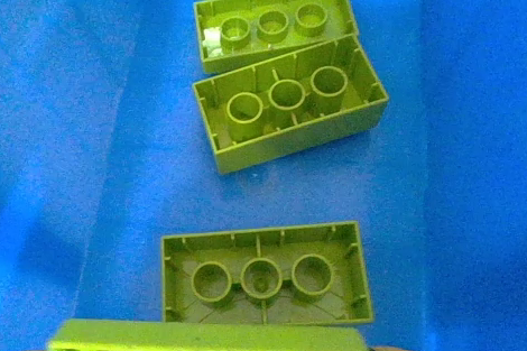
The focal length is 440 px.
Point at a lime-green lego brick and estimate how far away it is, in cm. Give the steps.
Position in the image: (315, 94)
Edges: (206, 129), (375, 76)
Size in pixels = √((375 - 206)² + (129 - 76)²) = 177 px
Physical size ≈ 6.5 cm
Distance from the camera = focal length × physical size / size in pixels = 440 × 6.5 / 177 = 16.2 cm
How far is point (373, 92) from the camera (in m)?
0.161
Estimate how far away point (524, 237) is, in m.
0.099
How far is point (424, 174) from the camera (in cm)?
16.6
